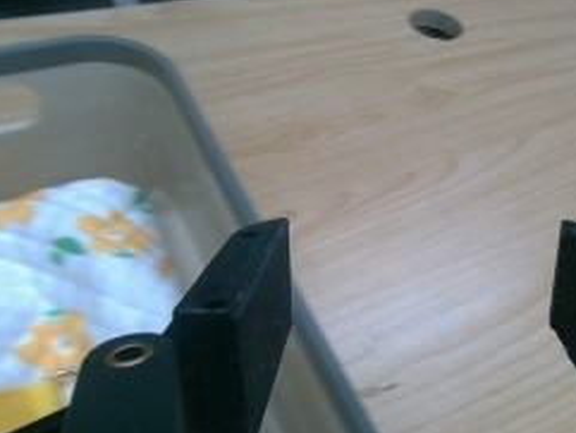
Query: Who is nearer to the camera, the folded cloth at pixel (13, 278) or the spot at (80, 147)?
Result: The folded cloth at pixel (13, 278).
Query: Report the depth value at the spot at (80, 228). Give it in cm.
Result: 23.2 cm.
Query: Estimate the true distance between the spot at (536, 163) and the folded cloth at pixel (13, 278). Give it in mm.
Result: 309 mm.
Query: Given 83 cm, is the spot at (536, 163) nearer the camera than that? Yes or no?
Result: Yes.
